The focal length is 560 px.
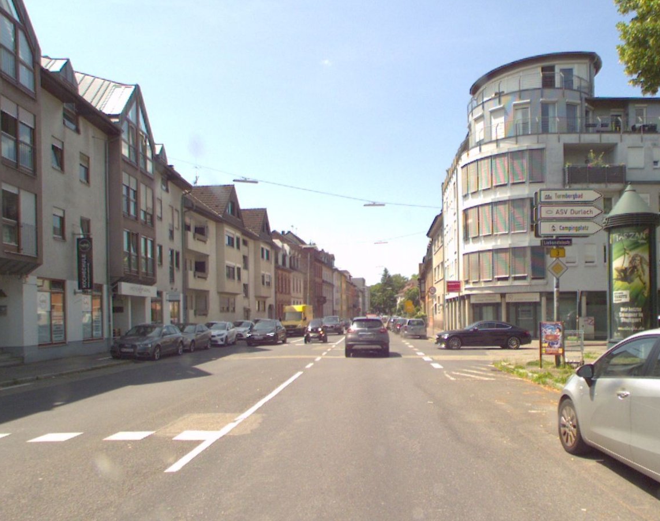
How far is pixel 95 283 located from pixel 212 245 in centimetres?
1987

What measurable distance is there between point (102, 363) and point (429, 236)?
4445 cm

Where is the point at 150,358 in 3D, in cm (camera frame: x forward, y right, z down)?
(2289, -723, 400)

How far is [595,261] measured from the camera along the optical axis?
31.5 metres

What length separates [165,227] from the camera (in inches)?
1437

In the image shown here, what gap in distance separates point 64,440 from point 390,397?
553 cm

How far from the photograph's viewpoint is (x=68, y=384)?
1424 cm

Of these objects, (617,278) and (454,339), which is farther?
(454,339)

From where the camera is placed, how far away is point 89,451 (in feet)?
20.9

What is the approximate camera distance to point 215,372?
16.0 m

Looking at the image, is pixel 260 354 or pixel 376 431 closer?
pixel 376 431

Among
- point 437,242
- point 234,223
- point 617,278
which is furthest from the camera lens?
point 437,242

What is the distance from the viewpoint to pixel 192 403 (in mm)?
9967

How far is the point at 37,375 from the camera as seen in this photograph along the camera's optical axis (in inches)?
638

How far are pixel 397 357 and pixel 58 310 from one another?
1410cm

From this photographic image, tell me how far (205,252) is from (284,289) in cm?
2881

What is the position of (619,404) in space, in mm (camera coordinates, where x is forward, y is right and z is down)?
(4799, 2613, 1284)

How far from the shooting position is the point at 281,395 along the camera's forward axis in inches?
417

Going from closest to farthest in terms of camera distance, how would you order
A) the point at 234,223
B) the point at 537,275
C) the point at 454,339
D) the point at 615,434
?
the point at 615,434, the point at 454,339, the point at 537,275, the point at 234,223

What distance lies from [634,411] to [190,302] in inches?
1633

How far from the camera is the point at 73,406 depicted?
10.3 metres

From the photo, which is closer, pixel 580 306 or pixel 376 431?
pixel 376 431

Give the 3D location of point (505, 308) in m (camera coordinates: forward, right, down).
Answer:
(33.33, 10.71, 2.89)
